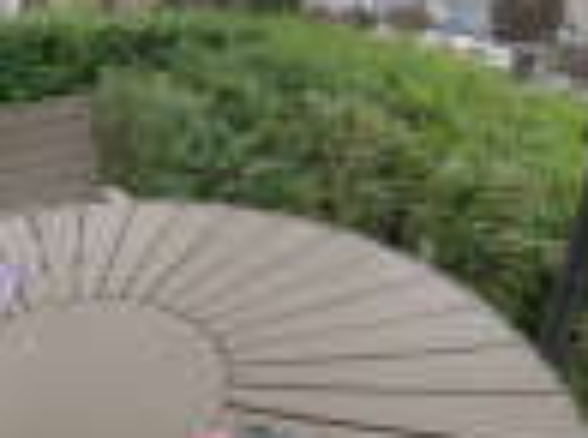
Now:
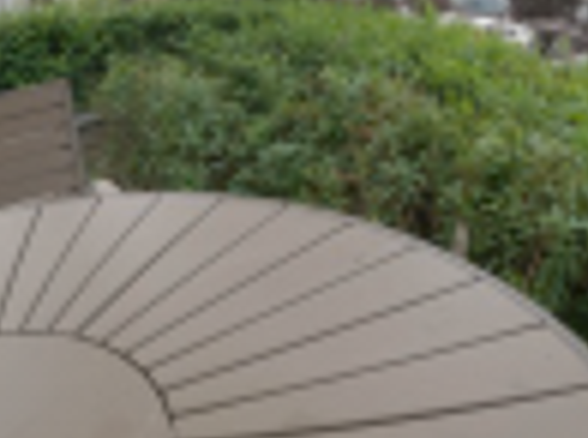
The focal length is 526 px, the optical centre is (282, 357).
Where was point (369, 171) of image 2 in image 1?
[344, 189]
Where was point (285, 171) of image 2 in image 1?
[266, 186]
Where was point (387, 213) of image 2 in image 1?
[360, 228]
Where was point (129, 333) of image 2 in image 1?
[185, 299]
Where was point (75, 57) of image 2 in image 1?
[68, 65]
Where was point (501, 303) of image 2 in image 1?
[447, 292]
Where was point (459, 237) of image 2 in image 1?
[425, 251]
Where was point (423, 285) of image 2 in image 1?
[391, 278]
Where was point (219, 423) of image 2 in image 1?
[257, 355]
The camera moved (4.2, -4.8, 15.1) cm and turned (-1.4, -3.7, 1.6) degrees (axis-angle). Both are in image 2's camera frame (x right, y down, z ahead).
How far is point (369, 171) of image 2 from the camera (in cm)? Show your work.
In image 1: (344, 189)
Lens distortion: too large to triangulate
Depth: about 182.7 cm
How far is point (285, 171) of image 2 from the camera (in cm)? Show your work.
In image 1: (266, 186)
Lens distortion: too large to triangulate
Depth: about 214.1 cm
